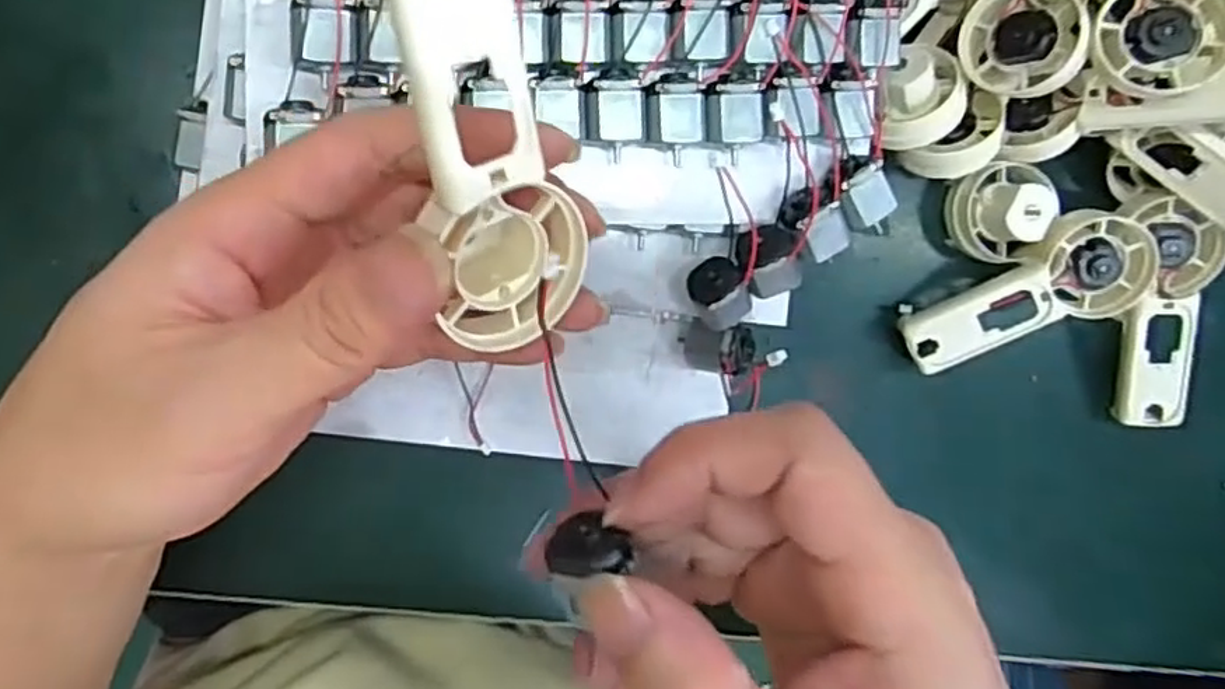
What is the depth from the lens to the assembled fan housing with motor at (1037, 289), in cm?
32.2
